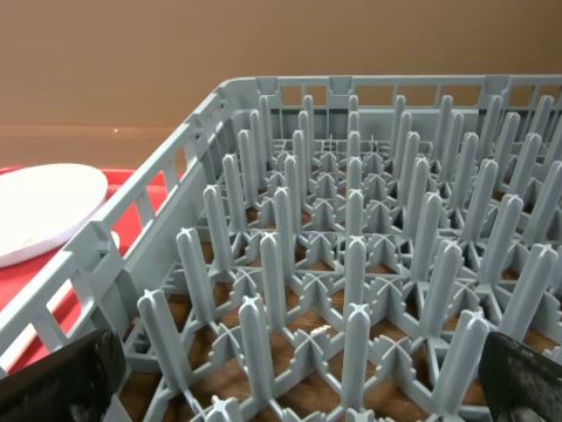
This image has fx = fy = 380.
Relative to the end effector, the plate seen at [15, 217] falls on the left.
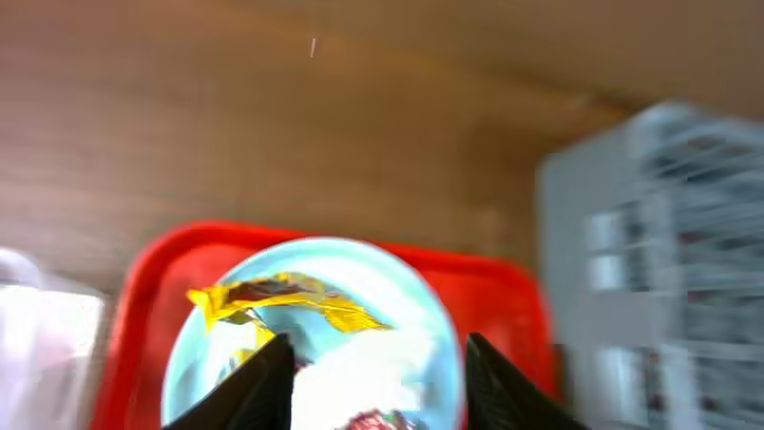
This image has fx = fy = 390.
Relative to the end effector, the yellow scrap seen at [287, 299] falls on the left.
